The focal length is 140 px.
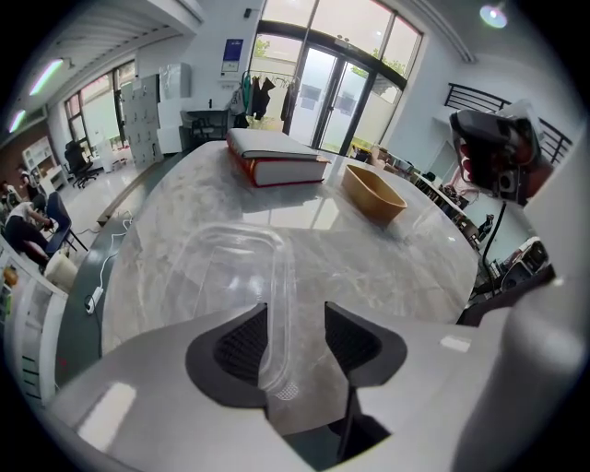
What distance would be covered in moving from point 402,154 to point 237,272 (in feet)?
15.17

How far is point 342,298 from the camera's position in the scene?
14.4cm

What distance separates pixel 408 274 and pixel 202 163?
1.558 feet

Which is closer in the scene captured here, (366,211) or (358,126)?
(366,211)

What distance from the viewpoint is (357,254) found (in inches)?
7.57

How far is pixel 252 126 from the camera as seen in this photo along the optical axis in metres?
2.55

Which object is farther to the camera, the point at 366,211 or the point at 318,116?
the point at 318,116

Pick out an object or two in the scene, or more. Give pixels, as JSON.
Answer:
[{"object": "blue wall poster", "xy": [230, 55]}, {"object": "clear plastic container", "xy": [230, 263]}]

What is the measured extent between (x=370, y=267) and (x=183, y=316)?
228mm

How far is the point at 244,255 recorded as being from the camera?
0.15 metres

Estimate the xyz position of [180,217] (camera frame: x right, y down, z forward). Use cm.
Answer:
(-15.9, -2.6, 16.1)

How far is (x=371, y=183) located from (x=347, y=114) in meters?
3.62

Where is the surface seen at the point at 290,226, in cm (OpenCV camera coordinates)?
(-0.5, -1.3, 19.9)

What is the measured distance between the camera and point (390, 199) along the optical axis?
12.03 inches

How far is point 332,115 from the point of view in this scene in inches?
101.13

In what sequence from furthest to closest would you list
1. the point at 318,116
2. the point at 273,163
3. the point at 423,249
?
the point at 318,116
the point at 423,249
the point at 273,163

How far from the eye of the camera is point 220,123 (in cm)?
201.7

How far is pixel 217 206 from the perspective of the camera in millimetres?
189
